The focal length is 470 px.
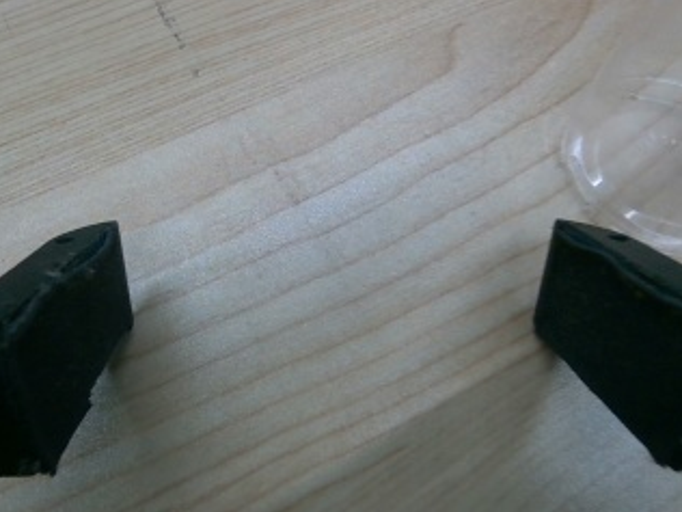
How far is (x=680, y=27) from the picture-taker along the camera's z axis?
0.469 ft

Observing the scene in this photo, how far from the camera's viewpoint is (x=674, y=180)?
121 millimetres

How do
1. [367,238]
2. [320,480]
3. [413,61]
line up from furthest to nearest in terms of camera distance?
1. [413,61]
2. [367,238]
3. [320,480]

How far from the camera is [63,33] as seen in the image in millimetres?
124

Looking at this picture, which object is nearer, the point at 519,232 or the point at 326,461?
the point at 326,461

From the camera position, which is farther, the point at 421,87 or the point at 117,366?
the point at 421,87

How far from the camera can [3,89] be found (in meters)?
0.11

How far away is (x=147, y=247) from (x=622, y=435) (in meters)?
0.10

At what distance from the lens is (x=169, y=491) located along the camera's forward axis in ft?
0.28

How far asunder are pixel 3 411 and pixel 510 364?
90mm

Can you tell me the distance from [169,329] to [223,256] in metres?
0.02

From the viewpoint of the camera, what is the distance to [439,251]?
10.8 centimetres

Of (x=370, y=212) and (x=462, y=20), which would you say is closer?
(x=370, y=212)

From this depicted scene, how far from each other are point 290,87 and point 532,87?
0.212 ft

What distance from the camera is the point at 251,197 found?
0.11 meters

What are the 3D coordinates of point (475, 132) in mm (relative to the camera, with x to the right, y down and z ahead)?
(34, -31, 122)

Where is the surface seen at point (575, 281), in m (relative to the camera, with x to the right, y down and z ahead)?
(0.040, 0.004, 0.083)

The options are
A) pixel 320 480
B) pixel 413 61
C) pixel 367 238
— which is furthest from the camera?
pixel 413 61

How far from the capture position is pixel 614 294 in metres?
0.07

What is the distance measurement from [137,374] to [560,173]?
0.11m

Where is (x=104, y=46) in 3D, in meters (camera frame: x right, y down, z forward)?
(-0.065, -0.058, 0.123)

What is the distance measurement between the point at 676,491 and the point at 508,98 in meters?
0.09

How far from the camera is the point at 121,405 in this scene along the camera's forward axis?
8.9 centimetres
